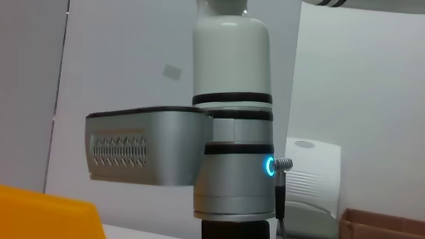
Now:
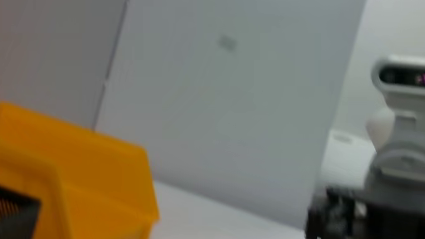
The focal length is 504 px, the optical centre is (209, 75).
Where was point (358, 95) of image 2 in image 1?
[313, 100]
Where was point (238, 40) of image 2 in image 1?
[183, 69]
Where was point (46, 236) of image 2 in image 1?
out of view
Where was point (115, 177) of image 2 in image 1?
[67, 238]
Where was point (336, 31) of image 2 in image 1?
[278, 49]
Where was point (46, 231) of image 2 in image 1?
out of view
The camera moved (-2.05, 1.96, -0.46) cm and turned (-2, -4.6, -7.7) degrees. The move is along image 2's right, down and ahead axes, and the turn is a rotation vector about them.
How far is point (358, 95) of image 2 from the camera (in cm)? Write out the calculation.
Match in image 1: (313, 100)
Lens distortion: small
With the camera's turn undone = (313, 100) rotated by (2, 4.6, 7.7) degrees = (352, 99)
Parallax in x = 352 - 358 = -6 px, too small to triangulate
Depth by eye ≈ 238.9 cm
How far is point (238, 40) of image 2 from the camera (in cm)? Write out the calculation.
Match in image 1: (183, 69)
Lens distortion: small
With the camera's turn undone = (183, 69) rotated by (2, 4.6, 7.7) degrees = (226, 51)
Parallax in x = 226 - 238 = -12 px
Pixels from centre = 226 - 209 = 17 px
Depth = (focal length × move right - pixels from centre × move ahead) / parallax = (504 × (-2.05) - 17 × (-0.46)) / (-12) = (-1033.2 - (-7.82)) / (-12) = -1025.38 / (-12) = 85.4 cm
